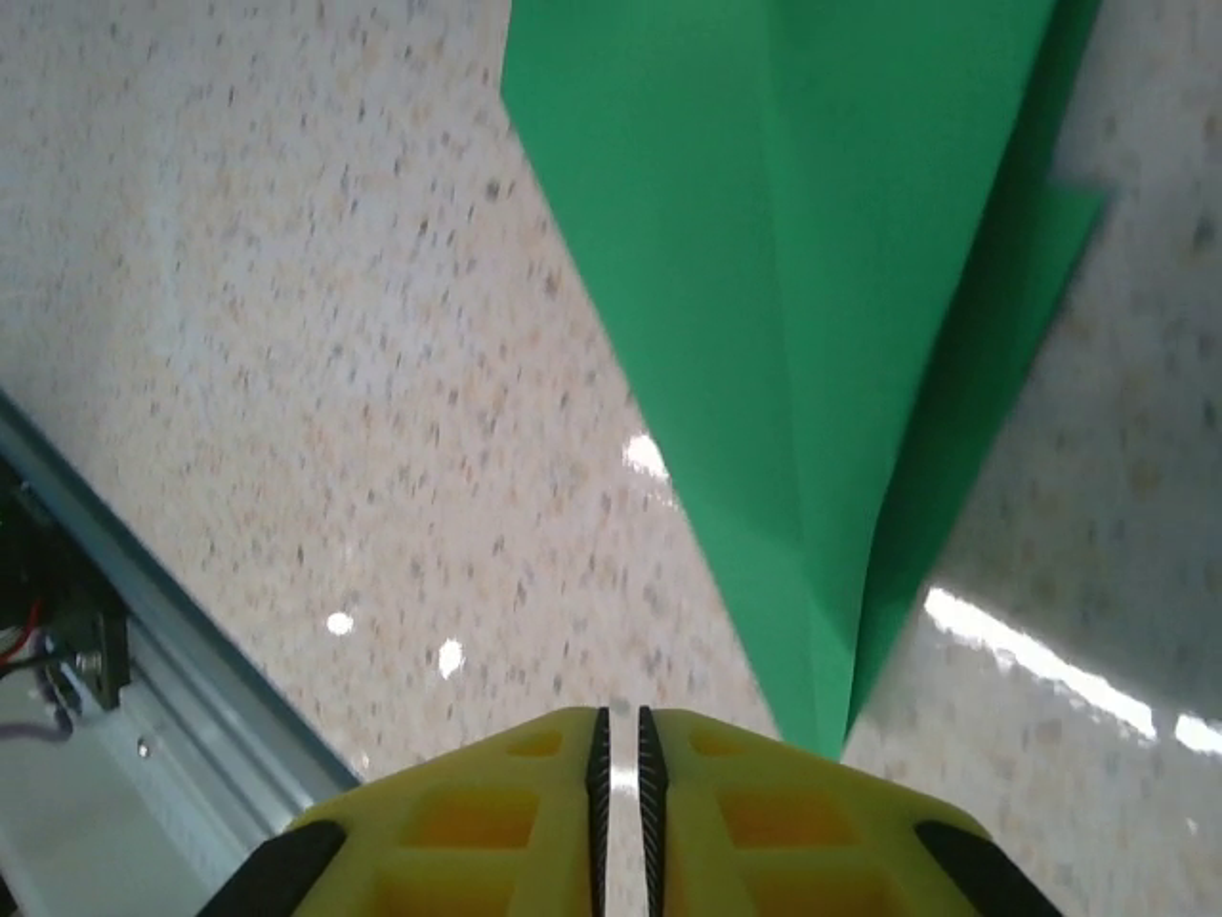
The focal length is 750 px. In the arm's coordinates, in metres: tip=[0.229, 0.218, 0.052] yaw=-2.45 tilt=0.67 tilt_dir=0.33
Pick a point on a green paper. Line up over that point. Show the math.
Green paper: at (841, 287)
Spot straight below the gripper: (786, 612)
Gap right in the image ≈ 0.008 m
Gap up in the image ≈ 0.055 m
Image right, in the arm's axes = (cos(yaw), sin(yaw)) = (cos(-2.45), sin(-2.45)) = (-0.770, -0.638)
Image up, in the arm's axes = (-sin(yaw), cos(yaw)) = (0.638, -0.770)
Move = gap right * image right + gap up * image up = 0.008 * (-0.770, -0.638) + 0.055 * (0.638, -0.770) = (0.029, -0.047) m
New position = tip + move = (0.229, 0.218) + (0.029, -0.047) = (0.258, 0.171) m
Length of the move = sqrt(0.029^2 + (-0.047)^2) = 0.055 m
Lined up to begin with (within 0.02 m)? 0.055 >= 0.02, so no
